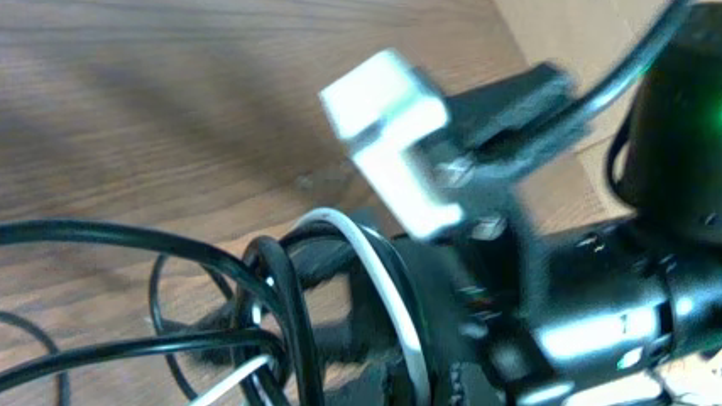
distance camera to point (315, 66) (millimeters): 569
measured depth of point (51, 71) (millimeters): 406
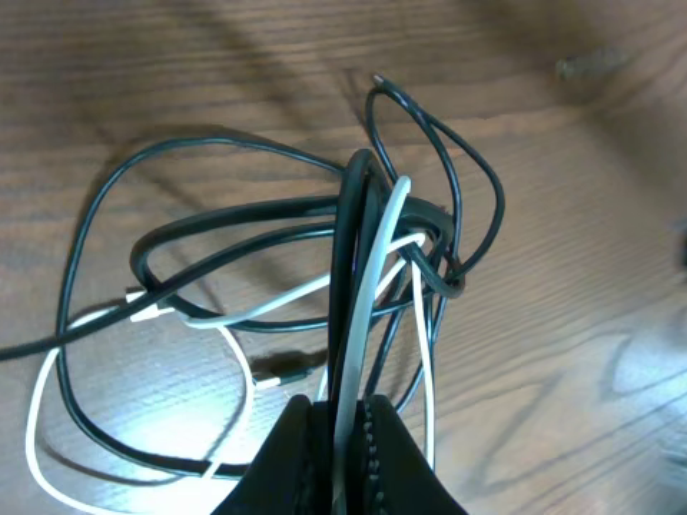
distance camera to point (361, 119) (millimeters): 296
measured depth of point (422, 301) (millimeters): 298
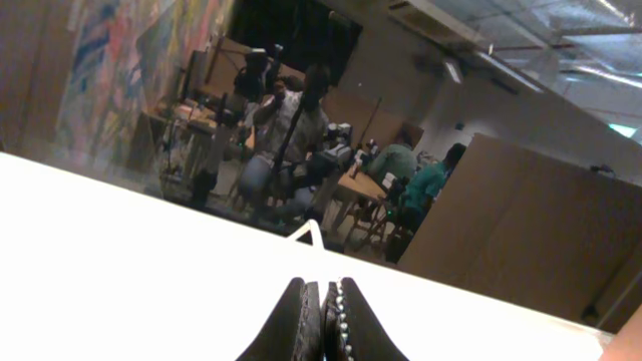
distance camera to point (519, 82) (millimeters): 2614
measured depth of point (531, 259) (millimeters): 2105
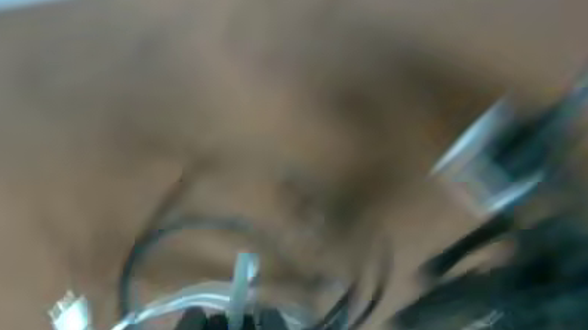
distance camera to point (141, 150) (millimeters): 438
measured depth of point (545, 54) (millimeters): 612
